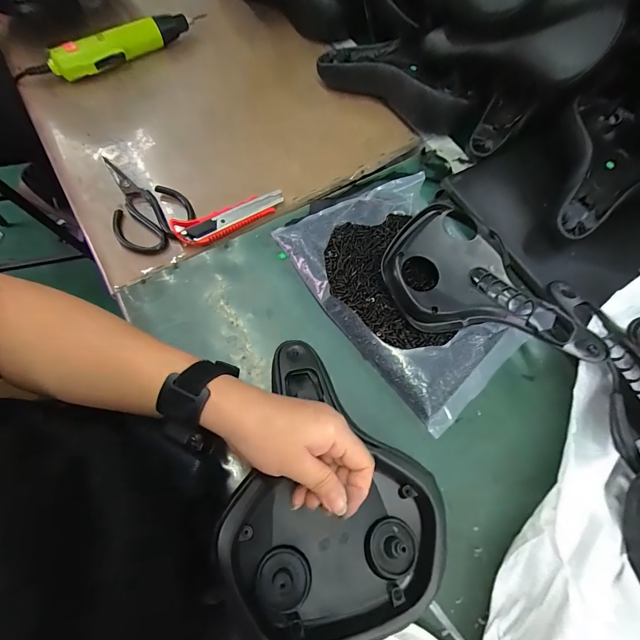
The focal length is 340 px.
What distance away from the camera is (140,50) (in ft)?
1.79

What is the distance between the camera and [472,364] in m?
0.39

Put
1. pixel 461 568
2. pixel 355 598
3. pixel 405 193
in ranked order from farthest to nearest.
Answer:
pixel 405 193 > pixel 461 568 > pixel 355 598

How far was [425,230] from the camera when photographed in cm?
41.2

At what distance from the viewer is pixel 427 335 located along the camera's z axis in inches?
15.40

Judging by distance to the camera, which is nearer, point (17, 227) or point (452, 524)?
point (452, 524)

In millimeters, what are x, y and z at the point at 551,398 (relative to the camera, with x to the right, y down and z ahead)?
(275, 93, 405)

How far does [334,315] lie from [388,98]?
0.38 metres

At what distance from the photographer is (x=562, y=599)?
261 millimetres

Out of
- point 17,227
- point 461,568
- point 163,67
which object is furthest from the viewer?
point 17,227

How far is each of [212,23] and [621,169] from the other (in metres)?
0.66

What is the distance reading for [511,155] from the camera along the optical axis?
1.645 feet

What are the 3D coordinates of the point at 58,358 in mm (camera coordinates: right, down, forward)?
(-194, 29, 255)

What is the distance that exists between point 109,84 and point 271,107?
0.840 feet

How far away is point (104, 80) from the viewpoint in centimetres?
52.3

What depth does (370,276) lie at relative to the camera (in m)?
0.43

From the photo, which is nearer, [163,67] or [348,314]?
[348,314]

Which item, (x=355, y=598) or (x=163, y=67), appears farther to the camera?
(x=163, y=67)

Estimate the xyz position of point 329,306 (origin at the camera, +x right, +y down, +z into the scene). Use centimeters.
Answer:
(1.1, -1.6, 40.9)

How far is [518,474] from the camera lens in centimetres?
36.6

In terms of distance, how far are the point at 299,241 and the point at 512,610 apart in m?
0.42

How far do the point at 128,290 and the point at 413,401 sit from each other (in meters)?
0.36

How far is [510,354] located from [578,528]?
180 mm
